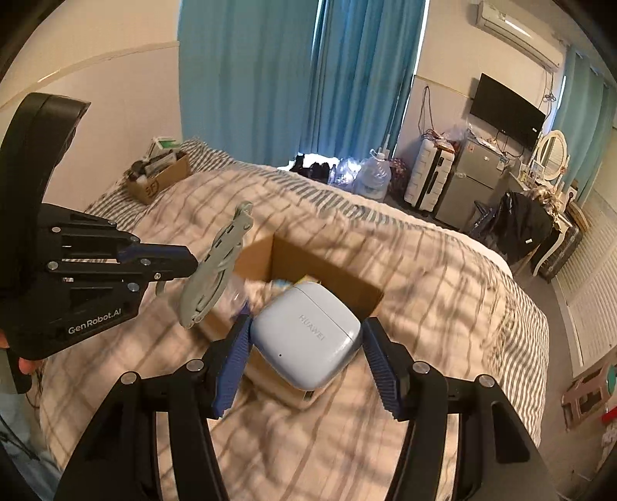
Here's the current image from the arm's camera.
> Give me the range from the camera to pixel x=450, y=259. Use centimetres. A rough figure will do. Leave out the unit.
41
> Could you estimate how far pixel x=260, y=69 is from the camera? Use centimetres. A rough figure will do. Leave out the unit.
116
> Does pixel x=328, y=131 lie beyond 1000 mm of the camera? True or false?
True.
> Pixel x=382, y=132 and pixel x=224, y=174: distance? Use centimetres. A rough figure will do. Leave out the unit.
200
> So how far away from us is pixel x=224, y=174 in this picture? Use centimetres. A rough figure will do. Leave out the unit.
55
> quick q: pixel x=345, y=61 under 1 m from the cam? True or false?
False.
